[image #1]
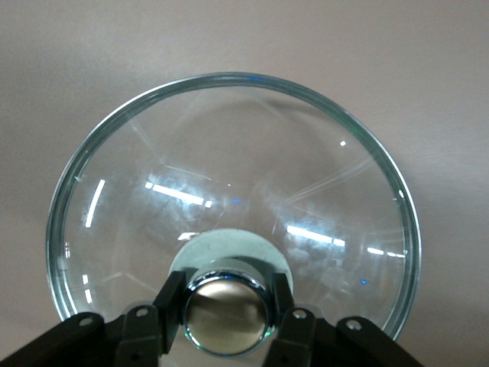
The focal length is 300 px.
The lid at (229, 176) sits 24.9 centimeters from the camera.
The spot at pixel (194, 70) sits 23.7 centimeters from the camera.
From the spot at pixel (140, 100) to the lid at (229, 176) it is 9.3 centimeters.
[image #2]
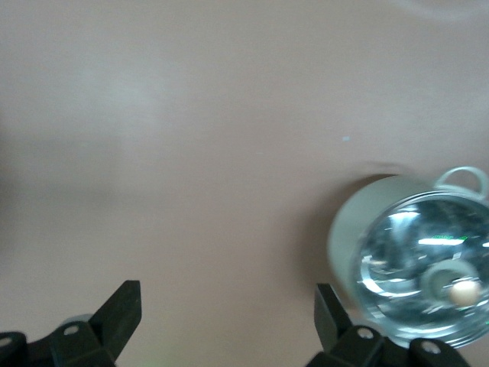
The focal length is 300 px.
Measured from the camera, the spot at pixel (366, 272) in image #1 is 24.4 centimeters away.
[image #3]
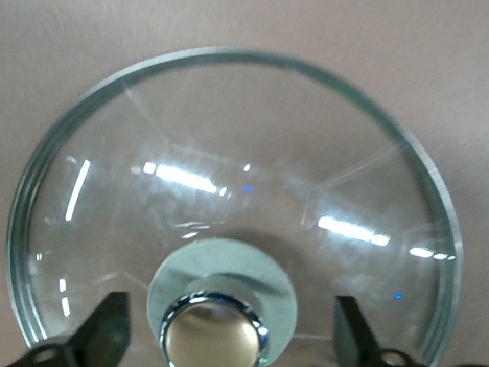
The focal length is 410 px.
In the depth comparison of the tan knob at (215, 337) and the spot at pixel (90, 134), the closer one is the tan knob at (215, 337).
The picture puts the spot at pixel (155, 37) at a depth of 20.0 centimeters.
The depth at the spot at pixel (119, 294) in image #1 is 26.0 centimeters.
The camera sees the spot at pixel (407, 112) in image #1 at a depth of 23.1 centimeters.
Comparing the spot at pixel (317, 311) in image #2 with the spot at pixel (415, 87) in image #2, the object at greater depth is the spot at pixel (415, 87) in image #2.
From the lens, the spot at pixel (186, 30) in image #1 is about 23.1 centimeters away.
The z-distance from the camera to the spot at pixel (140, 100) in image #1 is 18.8 centimeters.
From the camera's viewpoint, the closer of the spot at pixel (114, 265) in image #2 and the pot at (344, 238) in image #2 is the pot at (344, 238) in image #2.
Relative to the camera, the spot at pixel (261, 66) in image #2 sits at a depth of 50.8 centimeters.
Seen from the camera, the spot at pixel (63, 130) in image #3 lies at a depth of 21.3 centimeters.
